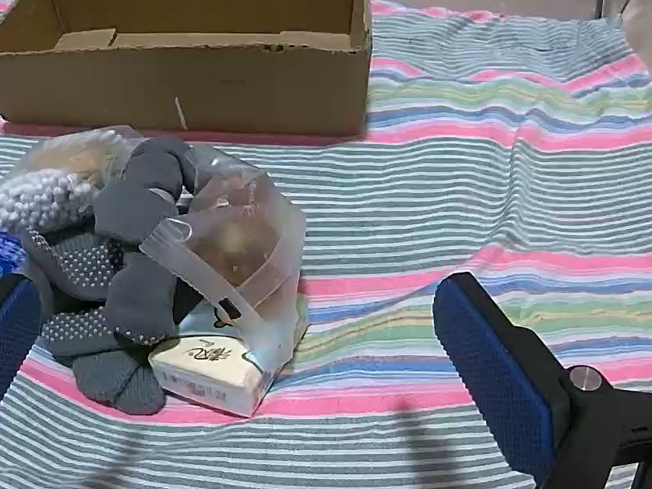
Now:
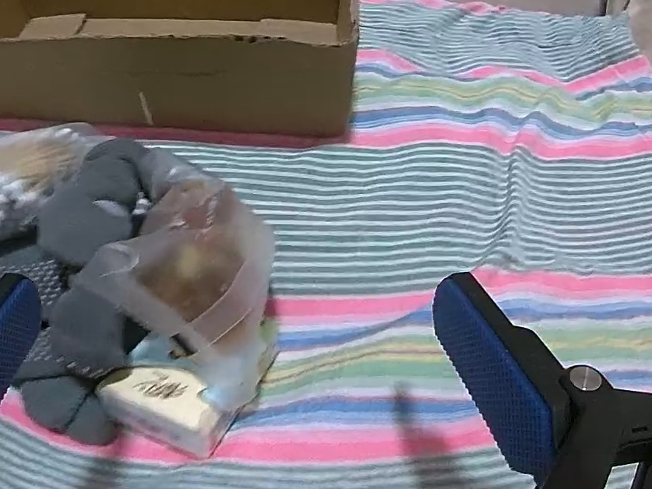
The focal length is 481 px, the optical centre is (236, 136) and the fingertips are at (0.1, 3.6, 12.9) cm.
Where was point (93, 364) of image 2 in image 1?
[147, 333]
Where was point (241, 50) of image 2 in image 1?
[267, 58]
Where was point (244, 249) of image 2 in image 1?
[280, 227]
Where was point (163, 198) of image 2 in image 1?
[205, 187]
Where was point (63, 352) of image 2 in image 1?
[119, 323]
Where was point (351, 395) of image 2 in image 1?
[377, 355]
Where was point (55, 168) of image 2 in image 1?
[103, 165]
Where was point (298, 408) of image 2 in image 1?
[330, 369]
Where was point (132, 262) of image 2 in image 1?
[187, 234]
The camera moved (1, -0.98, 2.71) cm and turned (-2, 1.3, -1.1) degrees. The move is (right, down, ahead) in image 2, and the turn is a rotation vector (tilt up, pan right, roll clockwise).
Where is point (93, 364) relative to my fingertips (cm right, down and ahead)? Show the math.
Same point in image 1: (147, 333)
Lens distortion: too large to triangulate
Depth by eye ≈ 14.9 cm
Right of the camera ≈ -5.0 cm
Down from the camera ≈ 8.0 cm
From the fingertips = (right, down, depth) − fingertips = (-5.0, 8.0, 14.9) − (0.1, 3.6, 12.9) = (-5.1, 4.4, 2.0) cm
Would the fingertips close on that exact spot? no
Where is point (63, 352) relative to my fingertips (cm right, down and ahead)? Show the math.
Same point in image 1: (119, 323)
Lens distortion: too large to triangulate
Depth by eye ≈ 15.1 cm
Right of the camera ≈ -6.2 cm
Down from the camera ≈ 7.7 cm
From the fingertips = (right, down, depth) − fingertips = (-6.2, 7.7, 15.1) − (0.1, 3.6, 12.9) = (-6.3, 4.1, 2.2) cm
Would the fingertips close on that exact spot? no
